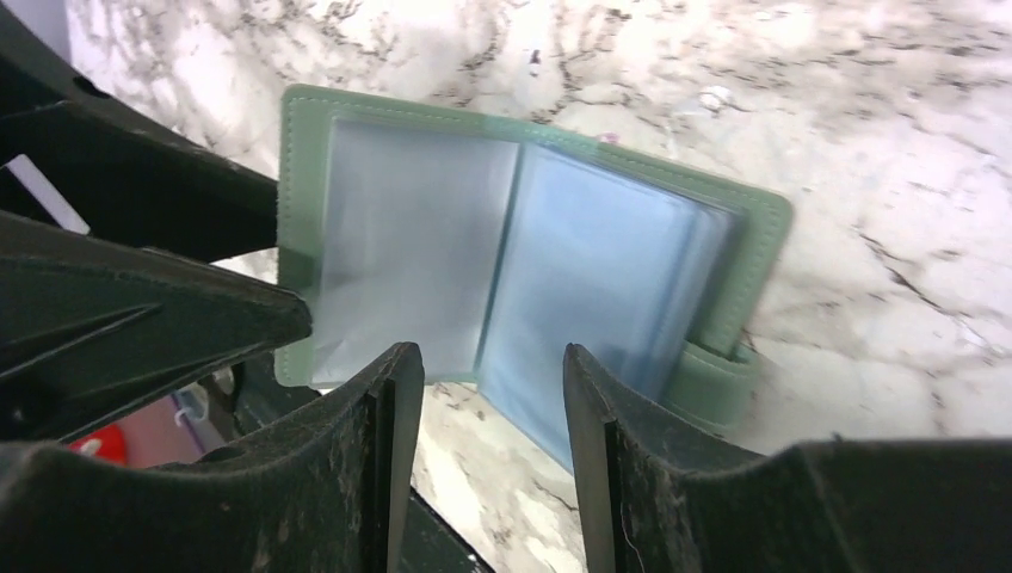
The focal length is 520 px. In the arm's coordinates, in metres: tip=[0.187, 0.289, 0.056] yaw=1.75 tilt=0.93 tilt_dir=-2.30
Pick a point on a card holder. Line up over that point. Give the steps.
Card holder: at (513, 275)
Going straight down, the gripper lands at: (541, 336)
Offset right in the image ~ -0.012 m
Offset up in the image ~ 0.019 m
Image right, in the arm's axes = (cos(yaw), sin(yaw)) = (cos(1.75), sin(1.75)) = (-0.178, 0.984)
Image up, in the arm's axes = (-sin(yaw), cos(yaw)) = (-0.984, -0.178)
Move = offset right * image right + offset up * image up = -0.012 * (-0.178, 0.984) + 0.019 * (-0.984, -0.178) = (-0.017, -0.015) m
Goal = tip + move = (0.187, 0.289) + (-0.017, -0.015) = (0.170, 0.274) m
Distance to move = sqrt((-0.017)**2 + (-0.015)**2) = 0.023 m
Lined up to begin with (within 0.02 m)? 0.023 >= 0.02, so no
